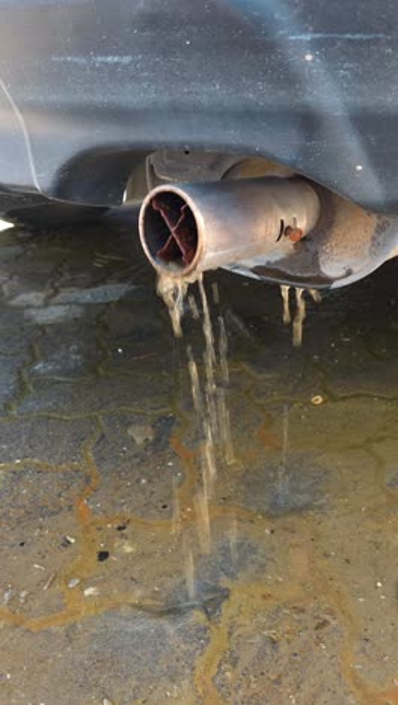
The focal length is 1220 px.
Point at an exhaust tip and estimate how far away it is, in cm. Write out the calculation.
Position in the image: (169, 232)
Edge pixels: (159, 190), (178, 274)
Size in the image = √((178 - 159)² + (274 - 190)²) = 86 px
True size ≈ 5.9 cm
Distance from the camera = focal length × true size / size in the image = 1220 × 5.9 / 86 = 83.7 cm
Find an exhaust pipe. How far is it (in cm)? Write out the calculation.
Position in the image: (225, 222)
Edge pixels: (140, 237), (318, 207)
Size in the image = √((318 - 140)² + (237 - 207)²) = 181 px
True size ≈ 12.2 cm
Distance from the camera = focal length × true size / size in the image = 1220 × 12.2 / 181 = 82.2 cm
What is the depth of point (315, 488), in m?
1.097
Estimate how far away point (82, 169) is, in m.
0.892
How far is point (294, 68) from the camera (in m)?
0.763
